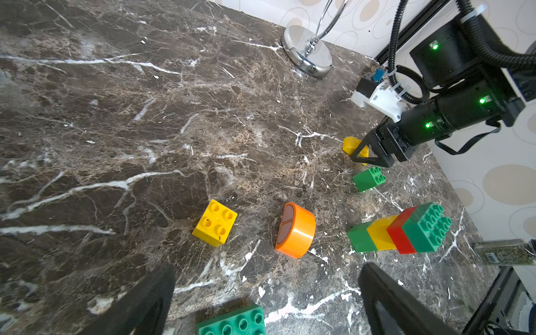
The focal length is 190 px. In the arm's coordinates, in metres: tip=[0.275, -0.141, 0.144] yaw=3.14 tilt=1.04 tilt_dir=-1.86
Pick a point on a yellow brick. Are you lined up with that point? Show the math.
Yellow brick: pixel (215, 225)
Where the gripper would land if lowered straight down: (211, 276)
Error right in the picture ~ -0.010 m (as if seen from straight overhead; perspective puts the point's pixel right of the landing spot)
Error up in the picture ~ 0.042 m
Picture right, in the arm's axes = (cos(yaw), sin(yaw)) = (cos(3.14), sin(3.14)) = (-1.000, 0.002)
Picture up, in the arm's axes = (-sin(yaw), cos(yaw)) = (-0.002, -1.000)
Move = error right * picture right + error up * picture up = -0.010 * (-1.000, 0.002) + 0.042 * (-0.002, -1.000) = (0.010, -0.042) m
Goal = tip + move = (0.275, -0.141) + (0.010, -0.042) = (0.285, -0.183) m
Distance to move = sqrt(0.010**2 + (-0.042)**2) = 0.043 m
Lined up (within 0.02 m)? 0.043 >= 0.02, so no
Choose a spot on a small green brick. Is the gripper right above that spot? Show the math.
Small green brick: pixel (371, 178)
Where the gripper would land if lowered straight down: (211, 276)
Error right in the picture ~ 0.260 m
Error up in the picture ~ 0.145 m
Picture right, in the arm's axes = (cos(yaw), sin(yaw)) = (cos(3.14), sin(3.14)) = (-1.000, 0.002)
Picture up, in the arm's axes = (-sin(yaw), cos(yaw)) = (-0.002, -1.000)
Move = error right * picture right + error up * picture up = 0.260 * (-1.000, 0.002) + 0.145 * (-0.002, -1.000) = (-0.260, -0.144) m
Goal = tip + move = (0.275, -0.141) + (-0.260, -0.144) = (0.015, -0.285) m
Distance to move = sqrt((-0.260)**2 + (-0.144)**2) = 0.297 m
Lined up (within 0.02 m)? 0.297 >= 0.02, so no
